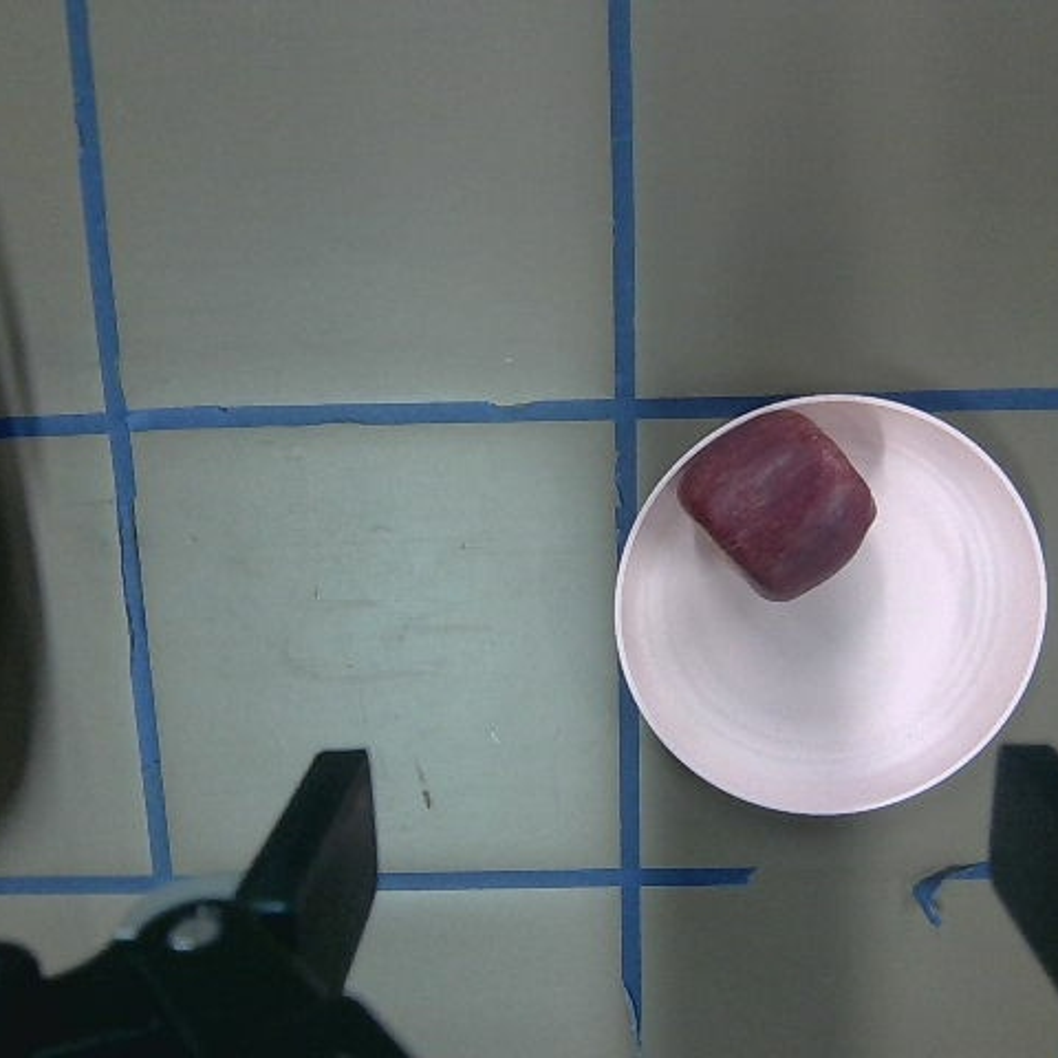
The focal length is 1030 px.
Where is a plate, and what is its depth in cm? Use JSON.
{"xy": [840, 699], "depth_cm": 50.1}
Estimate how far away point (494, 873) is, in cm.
52.4
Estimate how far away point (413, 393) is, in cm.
48.0
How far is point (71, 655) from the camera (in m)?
0.503
